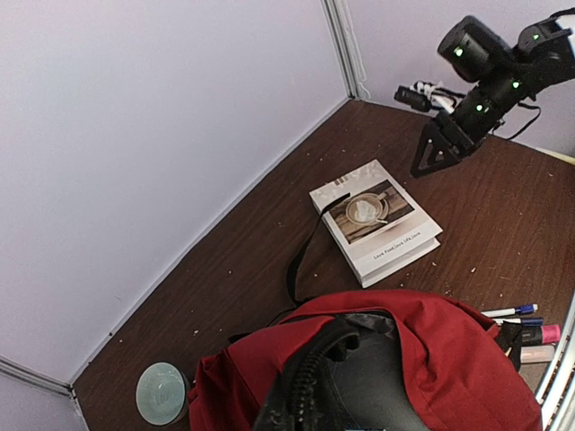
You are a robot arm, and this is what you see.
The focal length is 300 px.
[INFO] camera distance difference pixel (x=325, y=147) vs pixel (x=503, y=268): 0.331 meters.
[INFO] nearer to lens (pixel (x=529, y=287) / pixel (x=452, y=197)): Pixel (x=529, y=287).
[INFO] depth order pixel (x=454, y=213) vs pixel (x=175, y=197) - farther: Pixel (x=175, y=197).
